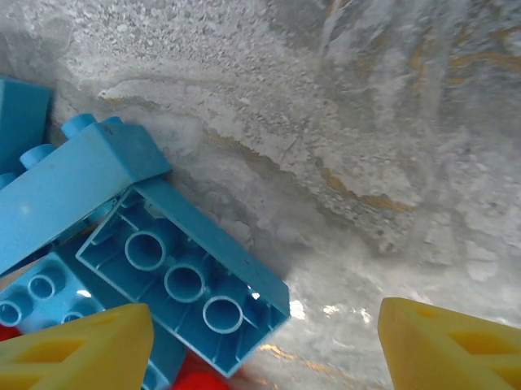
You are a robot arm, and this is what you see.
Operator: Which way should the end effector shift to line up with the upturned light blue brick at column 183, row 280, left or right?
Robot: Confirmed: left.
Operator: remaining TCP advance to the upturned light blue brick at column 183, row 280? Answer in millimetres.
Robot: Roughly 14 millimetres ahead of the tips.
